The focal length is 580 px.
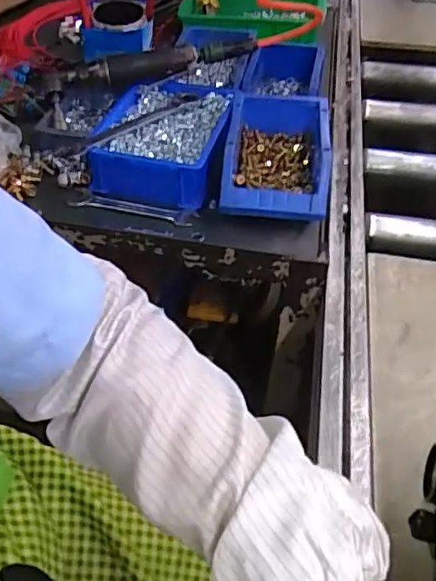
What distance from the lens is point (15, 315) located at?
10.85 inches

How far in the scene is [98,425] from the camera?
32.2 centimetres

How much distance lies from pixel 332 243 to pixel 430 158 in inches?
10.11

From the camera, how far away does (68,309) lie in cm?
29.3

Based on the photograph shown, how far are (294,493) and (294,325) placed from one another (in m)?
0.388

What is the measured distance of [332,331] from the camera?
55.6 centimetres

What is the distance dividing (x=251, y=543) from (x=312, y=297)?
38.1 cm

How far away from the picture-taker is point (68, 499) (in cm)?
51.4

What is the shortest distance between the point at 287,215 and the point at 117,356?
1.134ft

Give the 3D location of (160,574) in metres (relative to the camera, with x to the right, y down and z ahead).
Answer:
(-0.052, 0.245, 0.530)

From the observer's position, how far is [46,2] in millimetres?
980

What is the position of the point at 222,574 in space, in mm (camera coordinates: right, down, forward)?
(1, 125, 275)

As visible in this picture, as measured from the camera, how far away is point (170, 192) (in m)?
0.689

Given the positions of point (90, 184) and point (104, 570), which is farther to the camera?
point (90, 184)

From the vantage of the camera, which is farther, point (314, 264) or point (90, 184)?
point (90, 184)

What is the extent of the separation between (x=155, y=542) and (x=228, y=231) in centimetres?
31.4

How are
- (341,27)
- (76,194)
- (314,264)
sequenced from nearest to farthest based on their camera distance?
(314,264), (76,194), (341,27)

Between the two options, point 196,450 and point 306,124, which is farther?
point 306,124

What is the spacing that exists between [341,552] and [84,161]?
1.756 feet

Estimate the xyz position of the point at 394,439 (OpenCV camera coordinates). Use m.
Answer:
(0.137, 0.115, 0.485)

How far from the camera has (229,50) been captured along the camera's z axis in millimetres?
738

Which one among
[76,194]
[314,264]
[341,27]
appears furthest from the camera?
[341,27]

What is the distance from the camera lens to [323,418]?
0.497m
